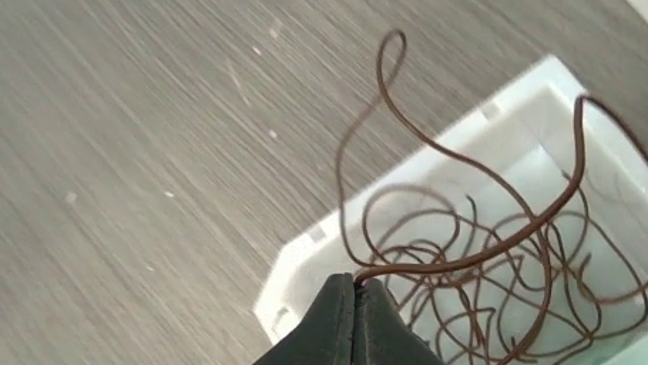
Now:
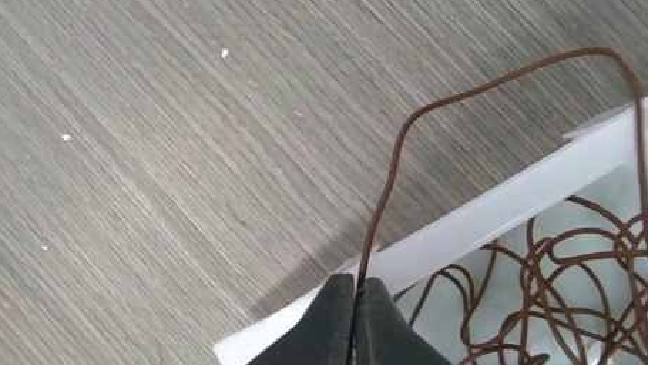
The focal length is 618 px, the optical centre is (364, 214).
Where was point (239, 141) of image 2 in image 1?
[282, 188]
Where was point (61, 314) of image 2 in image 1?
[158, 314]
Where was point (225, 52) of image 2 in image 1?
[273, 133]
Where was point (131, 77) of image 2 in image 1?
[213, 153]
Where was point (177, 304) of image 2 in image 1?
[237, 301]
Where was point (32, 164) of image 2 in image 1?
[146, 213]
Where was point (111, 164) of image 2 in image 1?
[198, 209]
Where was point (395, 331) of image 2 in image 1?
on the gripper
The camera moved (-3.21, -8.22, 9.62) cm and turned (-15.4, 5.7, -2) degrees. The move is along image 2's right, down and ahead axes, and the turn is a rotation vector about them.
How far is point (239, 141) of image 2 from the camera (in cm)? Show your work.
In image 1: (282, 188)
Lens distortion: small
With the camera's turn undone = (282, 188) rotated by (15.4, -5.7, 2) degrees = (216, 9)
Parallax in y = 9 - 141 = -132 px
Pixels from centre = 9 - 214 = -205 px
Depth = (focal length × move down - pixels from centre × move ahead) / parallax = (618 × (-8.22) - (-205) × 9.62) / (-132) = (-5079.96 - (-1972.1)) / (-132) = -3107.86 / (-132) = 23.5 cm
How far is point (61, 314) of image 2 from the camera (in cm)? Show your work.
In image 1: (158, 314)
Lens distortion: small
With the camera's turn undone = (158, 314) rotated by (15.4, -5.7, 2) degrees = (88, 139)
Parallax in y = 139 - 314 = -175 px
Pixels from centre = 139 - 214 = -75 px
Depth = (focal length × move down - pixels from centre × move ahead) / parallax = (618 × (-8.22) - (-75) × 9.62) / (-175) = (-5079.96 - (-721.5)) / (-175) = -4358.46 / (-175) = 24.9 cm
